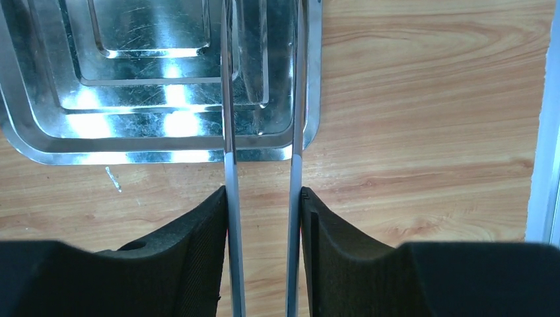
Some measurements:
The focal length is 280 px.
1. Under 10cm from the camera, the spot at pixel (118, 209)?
no
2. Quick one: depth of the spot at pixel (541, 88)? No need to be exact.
The distance between the lens and the spot at pixel (541, 88) is 23cm.
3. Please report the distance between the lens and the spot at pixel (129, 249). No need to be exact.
The spot at pixel (129, 249) has a depth from the camera of 7cm.
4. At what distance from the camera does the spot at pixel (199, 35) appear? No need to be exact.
In camera coordinates, the spot at pixel (199, 35) has a depth of 22cm.
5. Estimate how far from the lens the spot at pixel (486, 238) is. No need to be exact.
The depth of the spot at pixel (486, 238) is 27cm.
